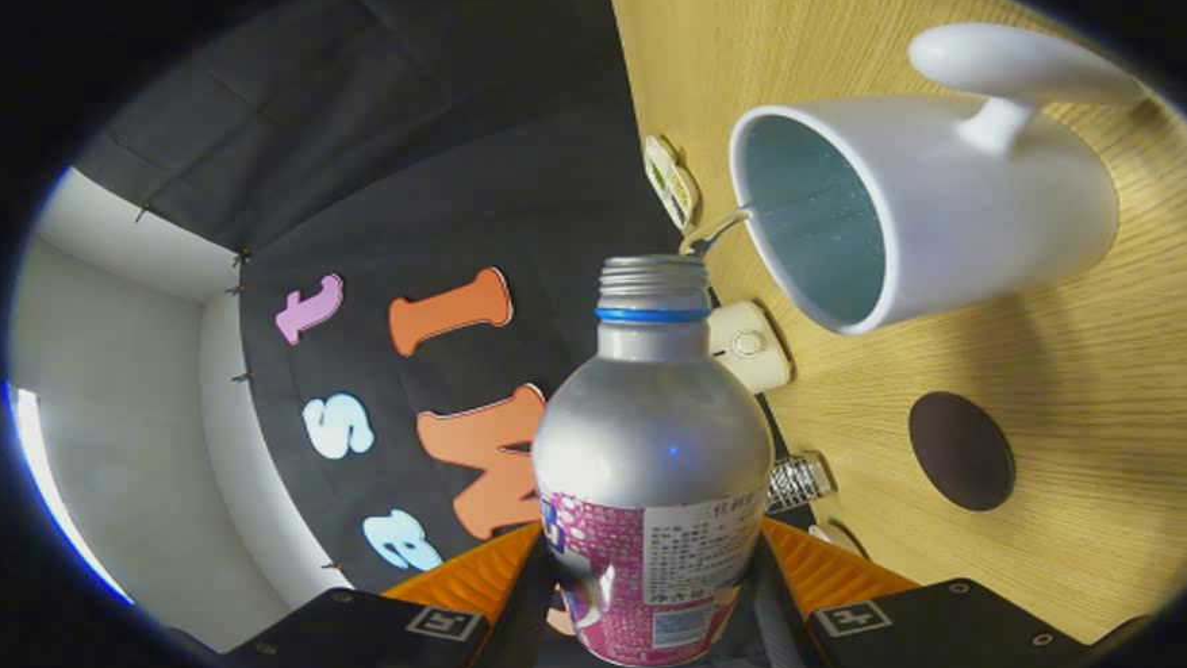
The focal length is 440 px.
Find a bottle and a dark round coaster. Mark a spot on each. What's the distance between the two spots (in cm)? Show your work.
Bottle: pixel (652, 455), depth ≈ 9.6 cm
Dark round coaster: pixel (952, 430), depth ≈ 23.5 cm
Gap in the image plane ≈ 20.6 cm
Depth gap = 23.5 - 9.6 = 13.9 cm
Distance = √(gap in the image plane² + depth gap²) = √(20.6² + 13.9²) = 24.9 cm
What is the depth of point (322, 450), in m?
0.825
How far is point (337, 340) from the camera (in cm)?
82.3
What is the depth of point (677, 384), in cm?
10.4
